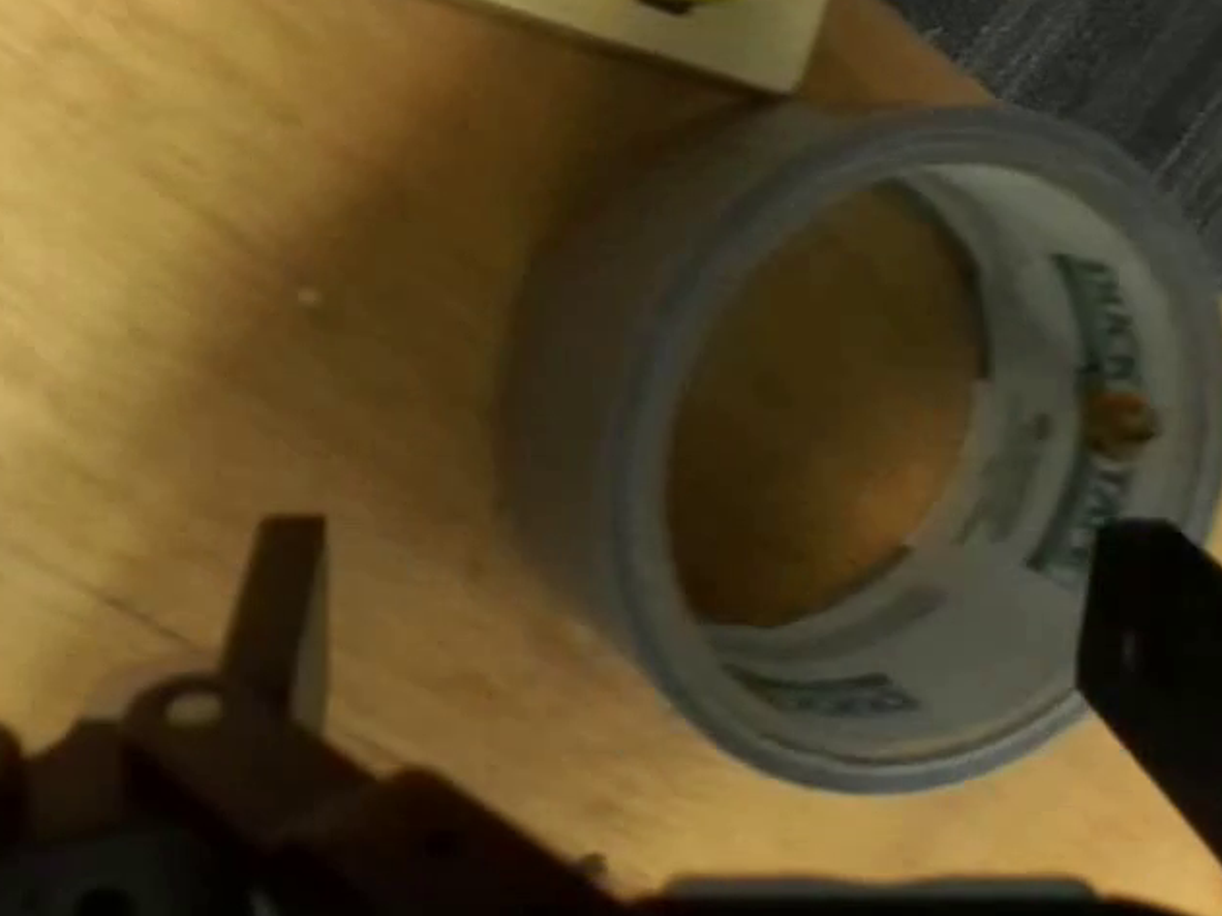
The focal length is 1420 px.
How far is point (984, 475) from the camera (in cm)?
23.2
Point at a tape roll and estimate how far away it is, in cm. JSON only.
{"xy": [889, 694], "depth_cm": 20.5}
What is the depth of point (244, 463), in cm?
21.3
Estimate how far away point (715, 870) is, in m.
0.245
